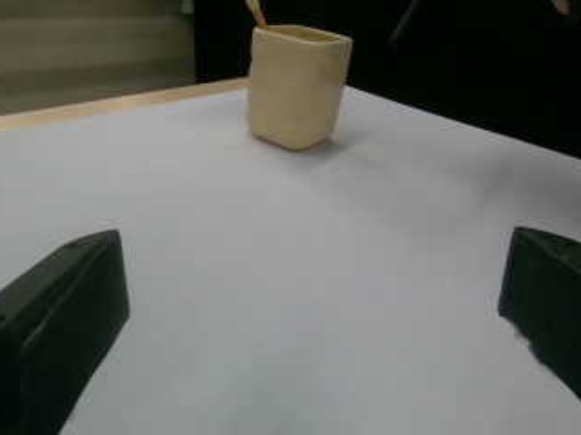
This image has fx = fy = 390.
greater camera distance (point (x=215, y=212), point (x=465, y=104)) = point (x=465, y=104)
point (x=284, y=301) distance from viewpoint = 23 cm
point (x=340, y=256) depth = 28 cm
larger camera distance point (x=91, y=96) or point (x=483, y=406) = point (x=91, y=96)
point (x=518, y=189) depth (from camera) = 42 cm
